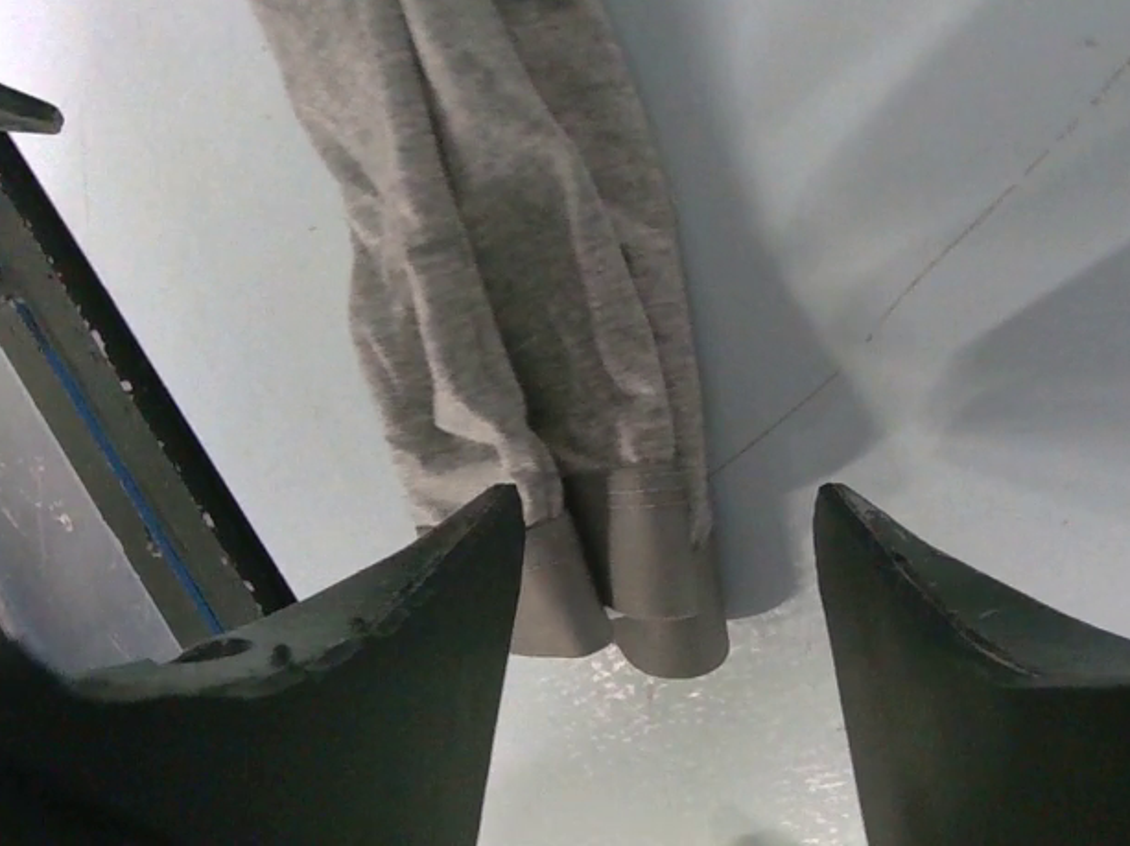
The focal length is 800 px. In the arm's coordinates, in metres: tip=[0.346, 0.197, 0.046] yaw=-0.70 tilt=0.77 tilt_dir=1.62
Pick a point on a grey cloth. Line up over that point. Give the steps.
Grey cloth: at (450, 58)
Going straight down, the gripper lands at: (757, 438)
Error right in the picture ≈ -0.050 m
Error up in the picture ≈ 0.078 m
Picture right, in the arm's axes = (cos(yaw), sin(yaw)) = (cos(-0.70), sin(-0.70)) = (0.765, -0.644)
Picture up, in the arm's axes = (-sin(yaw), cos(yaw)) = (0.644, 0.765)
Move = error right × picture right + error up × picture up = -0.050 × (0.765, -0.644) + 0.078 × (0.644, 0.765) = (0.012, 0.092) m
New position = tip + move = (0.346, 0.197) + (0.012, 0.092) = (0.358, 0.289) m
Distance to move = √(0.012² + 0.092²) = 0.093 m
Lined up before moving (within 0.02 m)? 0.093 ≥ 0.02, so no
